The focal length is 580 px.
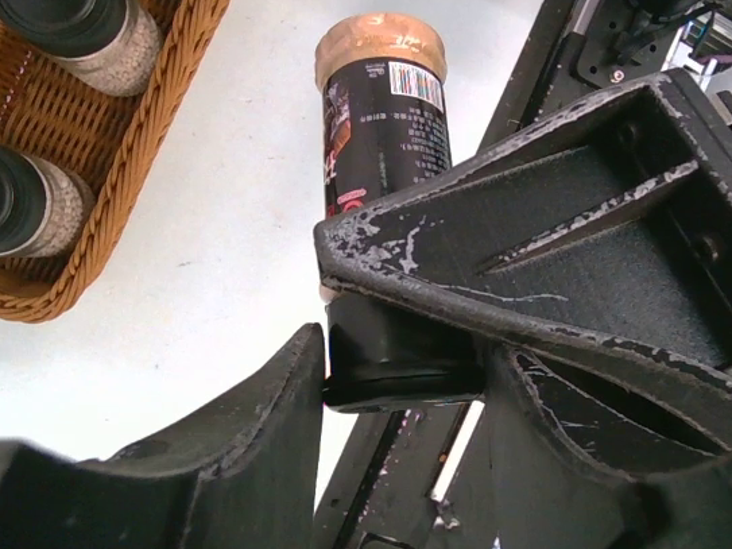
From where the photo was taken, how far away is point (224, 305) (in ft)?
1.490

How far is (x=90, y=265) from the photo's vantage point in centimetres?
38.3

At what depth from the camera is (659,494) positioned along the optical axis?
0.044 metres

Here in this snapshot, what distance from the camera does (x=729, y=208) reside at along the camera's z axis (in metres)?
0.107

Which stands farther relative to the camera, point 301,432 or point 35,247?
point 35,247

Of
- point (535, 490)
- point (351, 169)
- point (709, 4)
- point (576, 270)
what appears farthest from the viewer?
point (709, 4)

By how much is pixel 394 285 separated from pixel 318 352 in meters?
0.021

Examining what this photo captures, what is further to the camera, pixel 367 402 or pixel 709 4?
pixel 709 4

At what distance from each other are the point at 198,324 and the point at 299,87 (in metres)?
0.197

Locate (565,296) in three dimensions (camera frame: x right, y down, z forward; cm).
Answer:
(4.2, 0.4, 11.8)

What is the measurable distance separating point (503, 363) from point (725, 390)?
0.040 m

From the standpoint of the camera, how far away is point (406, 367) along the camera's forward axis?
0.129m

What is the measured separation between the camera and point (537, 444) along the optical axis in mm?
76

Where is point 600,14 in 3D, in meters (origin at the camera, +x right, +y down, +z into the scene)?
(0.190, -0.211, 0.449)

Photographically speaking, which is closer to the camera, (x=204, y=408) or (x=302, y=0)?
(x=204, y=408)

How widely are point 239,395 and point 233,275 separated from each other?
366mm

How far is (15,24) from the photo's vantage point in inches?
12.27

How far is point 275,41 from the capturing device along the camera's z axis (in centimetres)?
43.8

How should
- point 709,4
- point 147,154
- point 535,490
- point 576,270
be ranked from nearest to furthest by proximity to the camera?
point 535,490 < point 576,270 < point 147,154 < point 709,4

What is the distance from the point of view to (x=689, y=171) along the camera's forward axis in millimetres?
111

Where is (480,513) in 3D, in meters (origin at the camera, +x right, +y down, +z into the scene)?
(0.098, 0.202, 0.486)

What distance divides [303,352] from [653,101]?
90 millimetres

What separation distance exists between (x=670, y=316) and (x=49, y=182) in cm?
34.9
